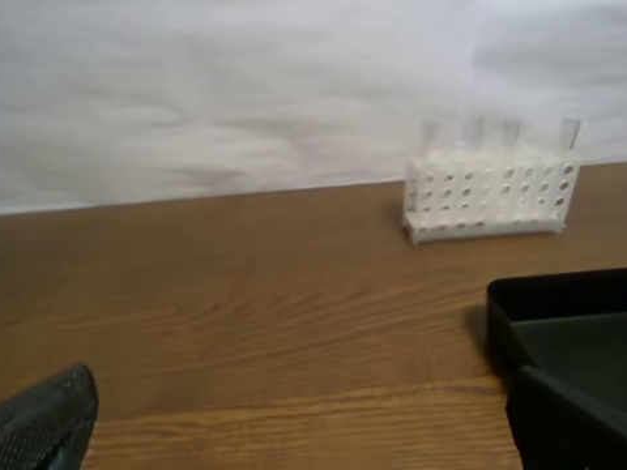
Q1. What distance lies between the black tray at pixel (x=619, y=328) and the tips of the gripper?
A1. 37.1 centimetres

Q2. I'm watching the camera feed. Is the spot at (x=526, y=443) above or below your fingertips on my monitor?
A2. below

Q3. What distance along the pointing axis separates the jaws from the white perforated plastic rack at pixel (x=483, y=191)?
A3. 36.5 centimetres

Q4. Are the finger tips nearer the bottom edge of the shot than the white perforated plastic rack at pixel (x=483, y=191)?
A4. yes

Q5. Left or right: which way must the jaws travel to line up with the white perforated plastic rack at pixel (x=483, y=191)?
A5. right

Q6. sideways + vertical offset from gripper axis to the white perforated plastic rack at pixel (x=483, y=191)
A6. right: 17.4 centimetres, down: 8.5 centimetres

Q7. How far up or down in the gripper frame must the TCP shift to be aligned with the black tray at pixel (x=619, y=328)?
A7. down: 15.1 centimetres

